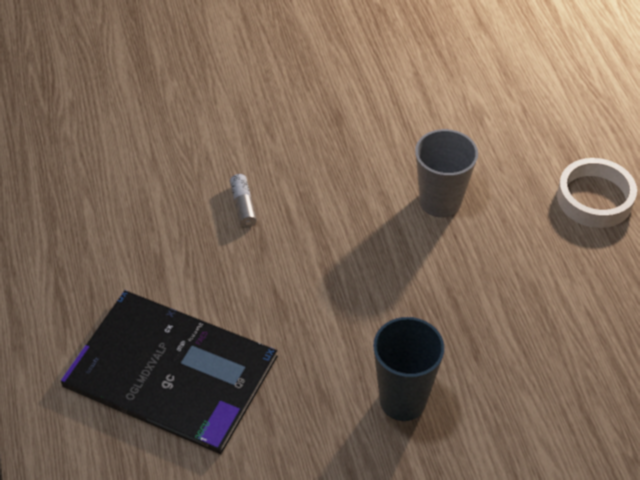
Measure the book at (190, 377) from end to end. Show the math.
Actual size: about 19.7 cm
Opposite edges: (92, 335), (250, 403)
Size in pixels = sqrt((250 - 92)^2 + (403 - 335)^2) = 172 px
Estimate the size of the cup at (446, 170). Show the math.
Actual size: about 10.5 cm
Opposite edges: (446, 129), (446, 216)
Size in pixels = 216 - 129 = 87 px
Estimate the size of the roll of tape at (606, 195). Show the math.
Actual size: about 8.9 cm
Opposite edges: (560, 180), (632, 204)
Size in pixels = sqrt((632 - 560)^2 + (204 - 180)^2) = 76 px
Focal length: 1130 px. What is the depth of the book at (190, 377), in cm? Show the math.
Distance = focal length * actual size / size in pixels = 1130 * 19.7 / 172 = 129.4 cm
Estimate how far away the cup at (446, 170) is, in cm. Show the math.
Distance = focal length * actual size / size in pixels = 1130 * 10.5 / 87 = 136.4 cm
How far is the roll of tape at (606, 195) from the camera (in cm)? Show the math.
Distance = focal length * actual size / size in pixels = 1130 * 8.9 / 76 = 132.3 cm
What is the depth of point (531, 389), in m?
1.214
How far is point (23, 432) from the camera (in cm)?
118.3
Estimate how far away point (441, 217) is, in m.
1.364
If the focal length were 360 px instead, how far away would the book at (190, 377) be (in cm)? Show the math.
Distance = focal length * actual size / size in pixels = 360 * 19.7 / 172 = 41.2 cm
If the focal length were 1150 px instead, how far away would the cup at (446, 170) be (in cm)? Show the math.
Distance = focal length * actual size / size in pixels = 1150 * 10.5 / 87 = 138.8 cm
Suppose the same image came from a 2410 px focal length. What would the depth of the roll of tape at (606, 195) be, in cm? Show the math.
Distance = focal length * actual size / size in pixels = 2410 * 8.9 / 76 = 282.2 cm
